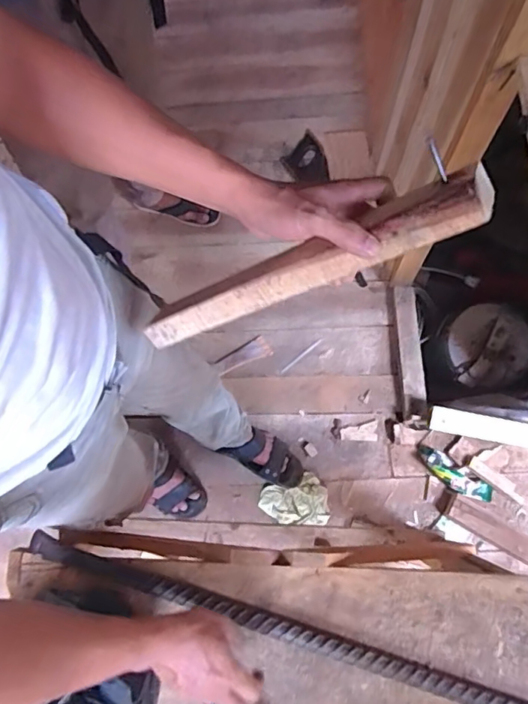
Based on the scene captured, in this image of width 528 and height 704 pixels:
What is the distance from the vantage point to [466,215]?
399 mm

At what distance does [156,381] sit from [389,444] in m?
0.768

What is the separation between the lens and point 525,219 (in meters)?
1.393

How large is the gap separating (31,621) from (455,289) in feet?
5.229

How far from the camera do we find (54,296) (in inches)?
14.32

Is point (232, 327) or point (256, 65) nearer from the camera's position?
point (232, 327)

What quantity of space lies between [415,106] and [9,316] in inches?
40.09

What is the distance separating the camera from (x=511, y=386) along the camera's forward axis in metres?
1.547

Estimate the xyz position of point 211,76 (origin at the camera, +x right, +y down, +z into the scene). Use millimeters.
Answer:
(-170, -895, 1743)

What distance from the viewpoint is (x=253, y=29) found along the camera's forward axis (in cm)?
177.5

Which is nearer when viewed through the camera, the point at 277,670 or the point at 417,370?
the point at 277,670

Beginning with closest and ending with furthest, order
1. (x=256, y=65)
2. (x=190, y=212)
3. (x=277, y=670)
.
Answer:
(x=277, y=670), (x=190, y=212), (x=256, y=65)

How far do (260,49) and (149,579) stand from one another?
1.682 metres

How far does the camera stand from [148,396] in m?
0.804

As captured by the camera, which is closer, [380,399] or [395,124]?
[395,124]

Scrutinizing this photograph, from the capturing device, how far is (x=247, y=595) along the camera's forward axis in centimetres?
67.0

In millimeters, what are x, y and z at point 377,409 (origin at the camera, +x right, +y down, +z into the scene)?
(294, 148, 1383)

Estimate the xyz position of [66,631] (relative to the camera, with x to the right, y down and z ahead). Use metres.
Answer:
(-0.164, 0.232, 0.445)

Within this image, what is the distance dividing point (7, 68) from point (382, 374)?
1185 millimetres

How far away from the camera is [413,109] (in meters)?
1.100

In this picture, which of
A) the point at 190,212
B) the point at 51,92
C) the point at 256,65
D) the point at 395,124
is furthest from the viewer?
the point at 256,65

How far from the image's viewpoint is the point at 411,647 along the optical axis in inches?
25.76

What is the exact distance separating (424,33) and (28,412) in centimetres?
99.9
